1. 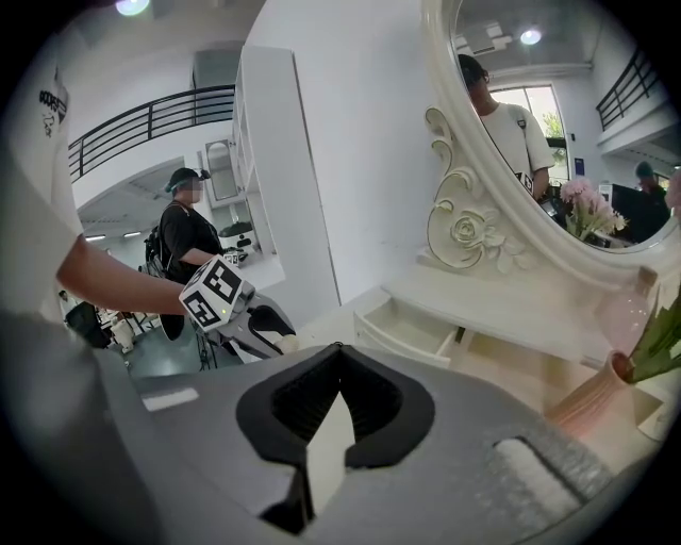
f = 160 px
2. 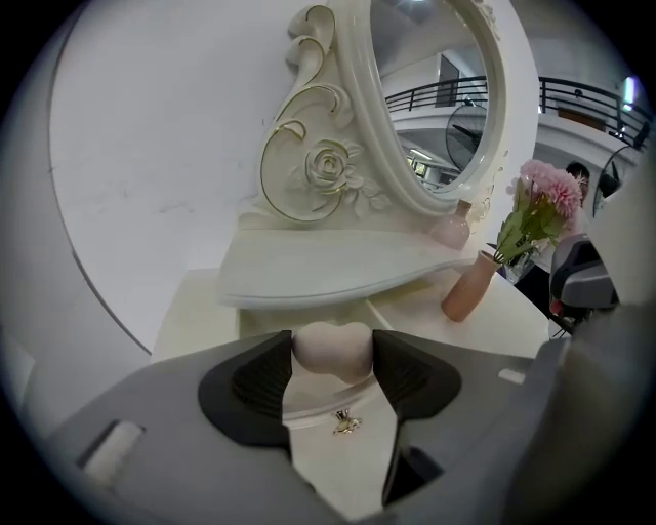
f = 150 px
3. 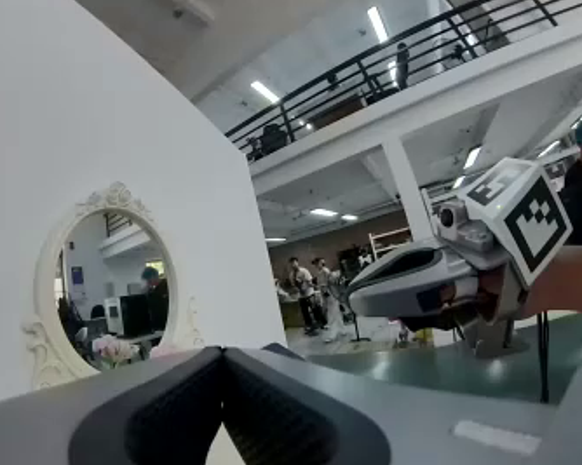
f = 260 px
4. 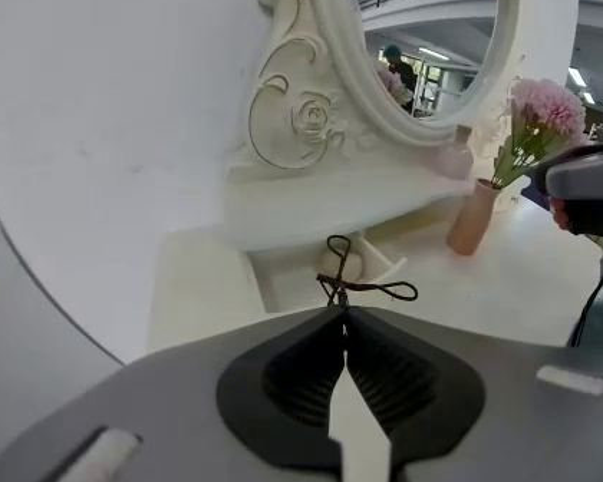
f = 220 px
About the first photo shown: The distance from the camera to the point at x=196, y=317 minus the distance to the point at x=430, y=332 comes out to -0.091 m.
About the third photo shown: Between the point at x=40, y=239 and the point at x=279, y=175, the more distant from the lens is the point at x=279, y=175.
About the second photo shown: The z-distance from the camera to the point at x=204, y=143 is 0.143 m.
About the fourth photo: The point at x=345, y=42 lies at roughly 0.200 m from the camera.
